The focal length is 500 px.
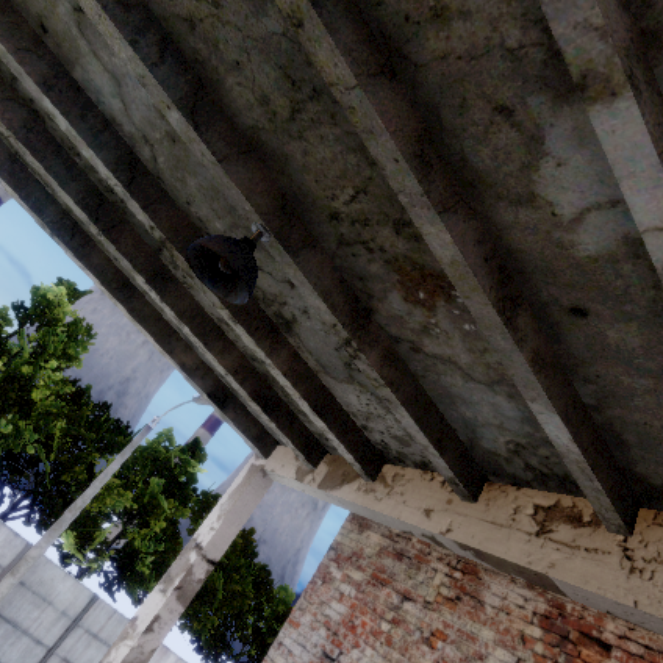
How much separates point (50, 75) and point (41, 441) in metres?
20.4

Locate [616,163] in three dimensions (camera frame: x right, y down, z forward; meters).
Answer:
(1.14, -0.68, 1.99)

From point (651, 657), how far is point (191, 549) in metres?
5.00

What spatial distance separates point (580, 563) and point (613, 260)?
2501mm

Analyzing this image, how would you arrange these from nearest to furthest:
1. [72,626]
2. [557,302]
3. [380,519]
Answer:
1. [557,302]
2. [380,519]
3. [72,626]

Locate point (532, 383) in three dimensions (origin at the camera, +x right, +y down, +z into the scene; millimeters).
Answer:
(1248, 307, 3223)

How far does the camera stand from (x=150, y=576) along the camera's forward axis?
2199cm

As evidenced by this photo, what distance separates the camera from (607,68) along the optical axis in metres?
1.75

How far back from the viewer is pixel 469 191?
2748 millimetres

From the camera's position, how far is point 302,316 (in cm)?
460

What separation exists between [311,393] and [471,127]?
11.0ft

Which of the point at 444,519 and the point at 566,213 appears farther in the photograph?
the point at 444,519

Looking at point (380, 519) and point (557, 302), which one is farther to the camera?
point (380, 519)

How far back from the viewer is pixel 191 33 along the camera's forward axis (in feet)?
9.42

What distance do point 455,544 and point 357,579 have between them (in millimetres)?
1675

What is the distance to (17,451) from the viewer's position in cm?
2034

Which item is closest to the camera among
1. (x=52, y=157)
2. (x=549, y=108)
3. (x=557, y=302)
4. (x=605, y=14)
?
(x=605, y=14)

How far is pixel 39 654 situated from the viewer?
56.5 ft

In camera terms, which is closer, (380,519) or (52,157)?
(52,157)

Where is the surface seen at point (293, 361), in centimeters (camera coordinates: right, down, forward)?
(-39, 28, 509)

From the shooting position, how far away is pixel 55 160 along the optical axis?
14.9 feet

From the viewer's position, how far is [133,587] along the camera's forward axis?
22291mm

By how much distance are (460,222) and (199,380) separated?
4.75 meters
